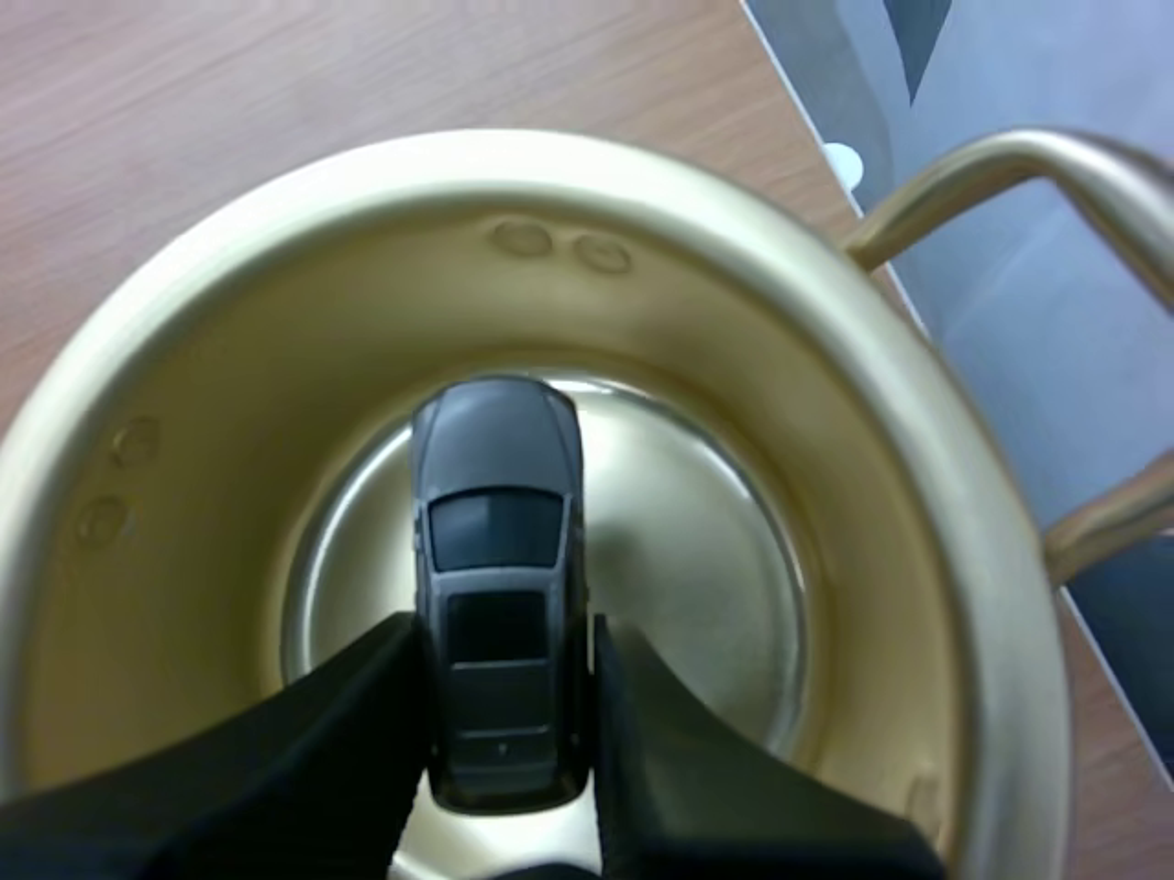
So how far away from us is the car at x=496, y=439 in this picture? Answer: 4.3 inches.
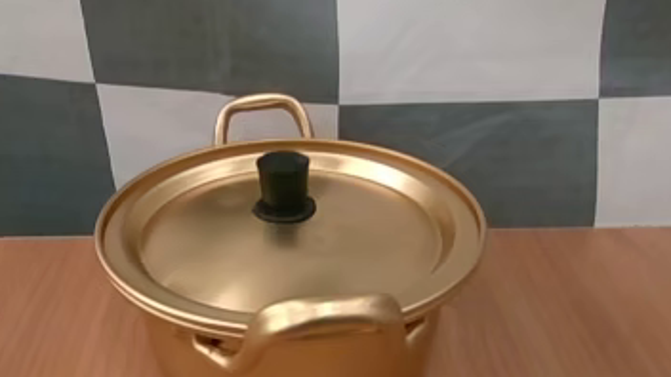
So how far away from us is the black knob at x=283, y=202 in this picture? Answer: 12.7 inches.
